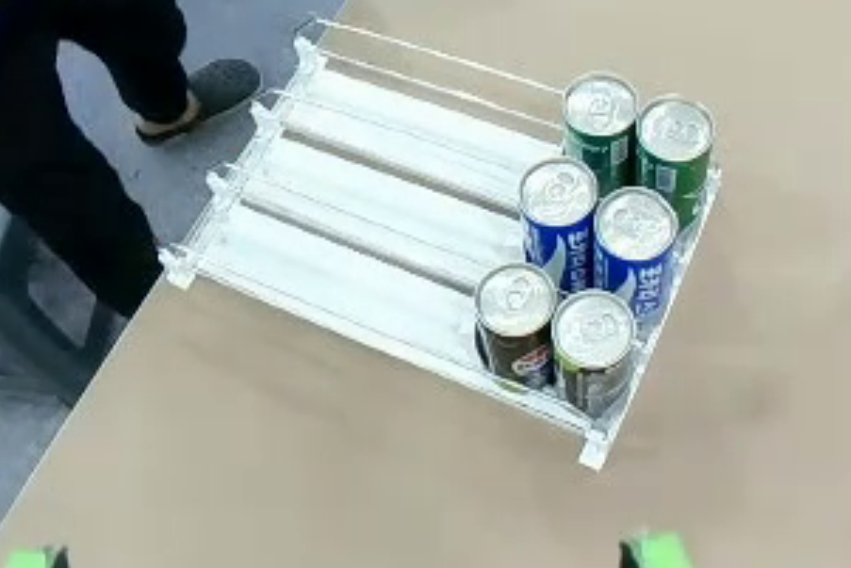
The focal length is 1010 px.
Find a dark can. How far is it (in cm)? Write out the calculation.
Pixel: (518, 295)
Opposite edges: (479, 326), (549, 326)
Apparent size = 549 − 479 = 70 px
Real size ≈ 4.4 cm
Distance from the camera = focal length × real size / apparent size = 1010 × 4.4 / 70 = 63.5 cm
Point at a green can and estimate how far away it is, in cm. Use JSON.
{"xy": [674, 131], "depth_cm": 63.8}
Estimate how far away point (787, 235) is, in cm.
73.8
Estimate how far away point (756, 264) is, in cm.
73.4
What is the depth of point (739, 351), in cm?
70.9
